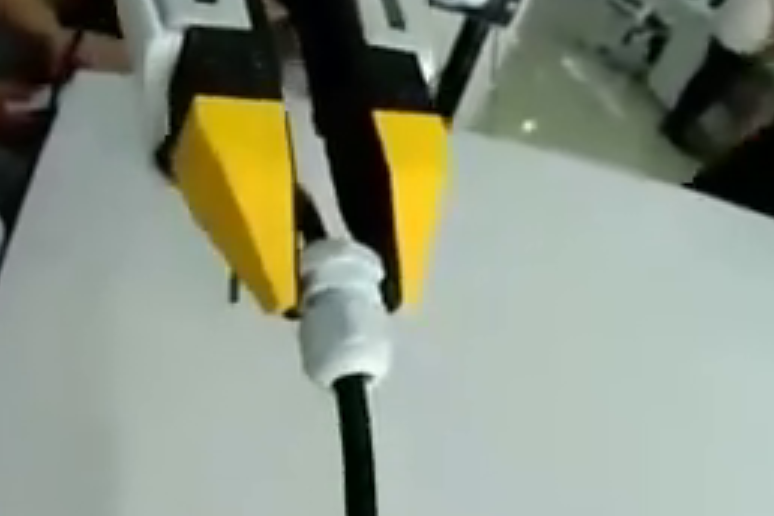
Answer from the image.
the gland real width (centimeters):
1.8
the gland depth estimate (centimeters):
12.4
